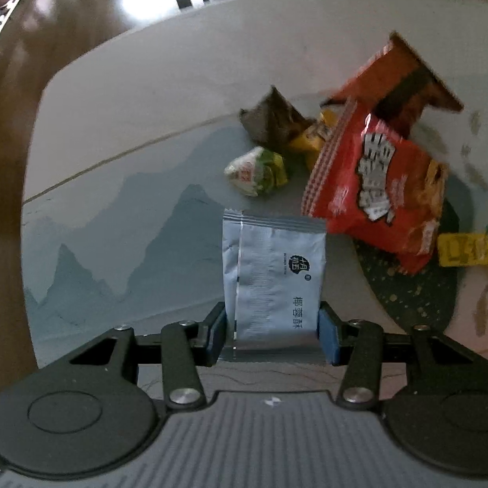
If a robot correctly reported which side of the yellow packet located at <484, 248> the pale blue snack packet located at <275, 275> is on, what did it report, left or right?
A) left
B) right
Answer:
A) left
Assuming grippers parked at each side edge of the image and the closer one picks things up, will the left gripper pick up the dark red-brown bag located at <398, 82>?
A) yes
B) no
Answer:
B) no
If this photo is mirrored horizontally, which side of the green-white wrapped snack located at <256, 171> will the yellow packet located at <484, 248> be on, right or left?
A) right
B) left
Answer:
B) left
